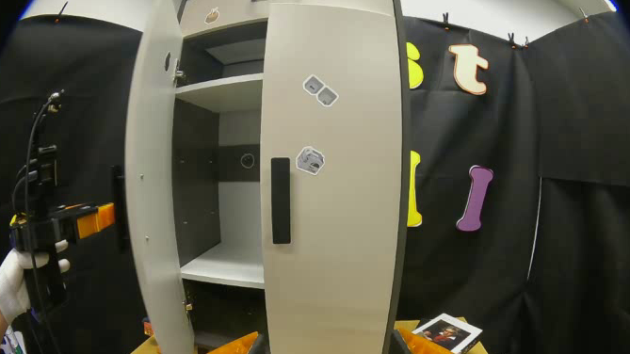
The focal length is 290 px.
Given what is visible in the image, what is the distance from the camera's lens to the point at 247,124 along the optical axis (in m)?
0.842

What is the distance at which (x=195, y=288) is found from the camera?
621 millimetres

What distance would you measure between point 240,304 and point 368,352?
0.408 meters

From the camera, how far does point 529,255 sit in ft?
2.890

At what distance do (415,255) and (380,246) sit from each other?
0.556 meters

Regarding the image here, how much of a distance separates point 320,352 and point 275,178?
407 millimetres

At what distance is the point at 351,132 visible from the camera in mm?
482

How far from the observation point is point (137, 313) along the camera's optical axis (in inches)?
32.76

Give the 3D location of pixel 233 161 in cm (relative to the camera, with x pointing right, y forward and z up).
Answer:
(-24.6, 84.6, 6.2)

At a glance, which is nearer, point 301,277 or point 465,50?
point 301,277

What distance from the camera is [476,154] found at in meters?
0.929

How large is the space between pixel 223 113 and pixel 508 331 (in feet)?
5.041

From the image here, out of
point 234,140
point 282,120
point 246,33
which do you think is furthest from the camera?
point 234,140

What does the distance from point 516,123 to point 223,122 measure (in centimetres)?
108.0

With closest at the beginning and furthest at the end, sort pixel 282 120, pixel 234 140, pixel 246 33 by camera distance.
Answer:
pixel 282 120
pixel 246 33
pixel 234 140

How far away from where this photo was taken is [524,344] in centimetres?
75.7

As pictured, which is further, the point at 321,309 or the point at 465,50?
the point at 465,50

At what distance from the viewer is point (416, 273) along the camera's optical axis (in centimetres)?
96.0

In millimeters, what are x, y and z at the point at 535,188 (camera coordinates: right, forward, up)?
(885, 883, 15)

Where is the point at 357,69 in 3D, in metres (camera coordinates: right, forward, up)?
(0.075, 0.483, 0.232)

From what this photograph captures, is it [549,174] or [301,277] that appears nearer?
[301,277]

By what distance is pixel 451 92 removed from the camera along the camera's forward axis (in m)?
0.934

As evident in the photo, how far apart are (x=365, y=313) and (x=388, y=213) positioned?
224 millimetres
